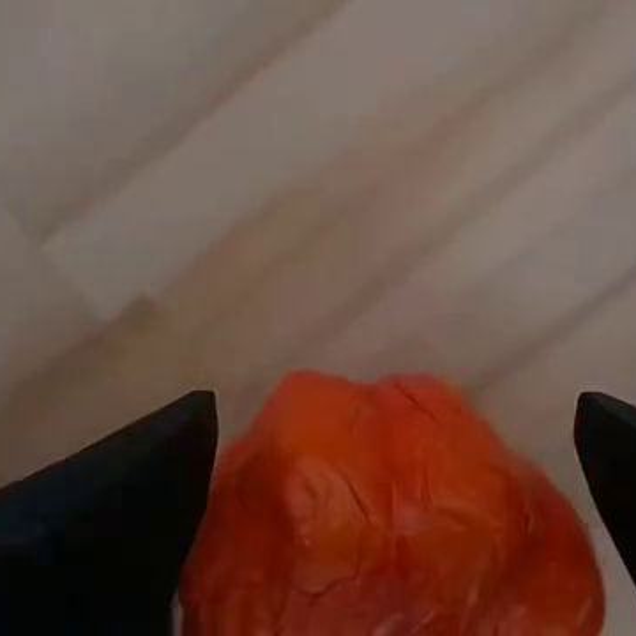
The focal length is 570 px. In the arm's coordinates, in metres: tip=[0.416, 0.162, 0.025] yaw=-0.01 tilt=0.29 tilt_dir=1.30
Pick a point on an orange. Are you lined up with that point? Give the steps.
Orange: at (384, 504)
Where the gripper would land: (404, 422)
Offset right in the image ≈ -0.007 m
Offset up in the image ≈ -0.008 m
Image right, in the arm's axes = (cos(yaw), sin(yaw)) = (cos(-0.01), sin(-0.01)) = (1.000, -0.010)
Image up, in the arm's axes = (-sin(yaw), cos(yaw)) = (0.010, 1.000)
Move = offset right × image right + offset up × image up = -0.007 × (1.000, -0.010) + (-0.008) × (0.010, 1.000) = (-0.007, -0.008) m
Target = tip + move = (0.416, 0.162) + (-0.007, -0.008) = (0.409, 0.154) m
Length of the move = √((-0.007)² + (-0.008)²) = 0.011 m
Lined up (within 0.02 m)? 0.011 < 0.02, so yes
